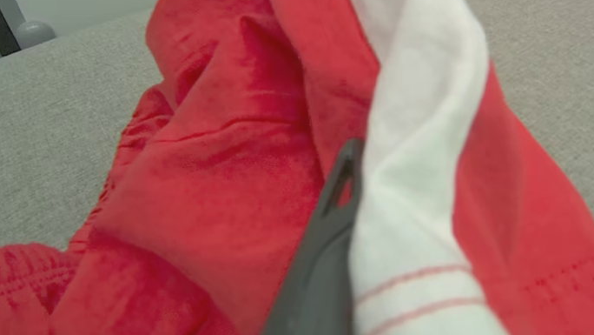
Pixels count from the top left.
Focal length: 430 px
At what distance from the camera does point column 357, row 264 appear?
a) 0.02m
b) 0.04m
c) 0.13m
d) 0.07m
Answer: d)
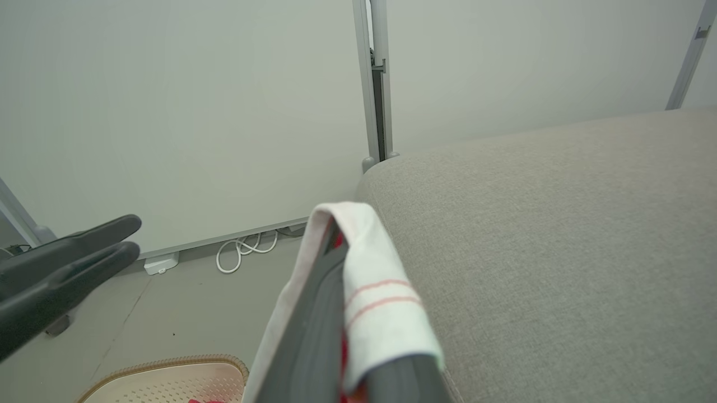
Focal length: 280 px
At what distance from the camera does point column 75, row 368 appear?
a) 0.61m
b) 0.92m
Answer: a)
